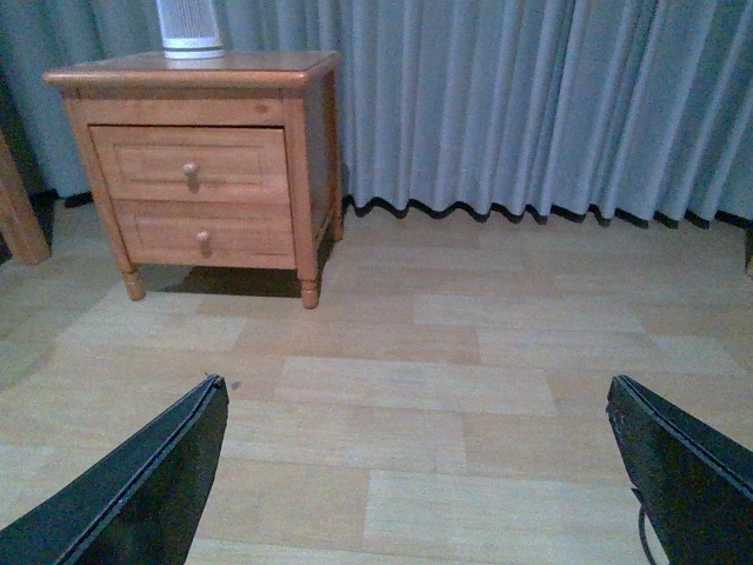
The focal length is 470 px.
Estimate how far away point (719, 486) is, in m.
0.073
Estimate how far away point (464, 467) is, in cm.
71.2
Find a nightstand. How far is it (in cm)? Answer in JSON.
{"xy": [210, 155], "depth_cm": 86.9}
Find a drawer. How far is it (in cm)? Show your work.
Pixel: (150, 164)
Edge pixels: (101, 163), (286, 167)
Span in pixels = sqrt((286 - 101)**2 + (167 - 163)**2) = 185 px
Real span ~ 36.3 cm
Depth = focal length * real span / span in pixels = 470 * 36.3 / 185 = 92.2 cm
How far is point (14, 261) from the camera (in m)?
1.276
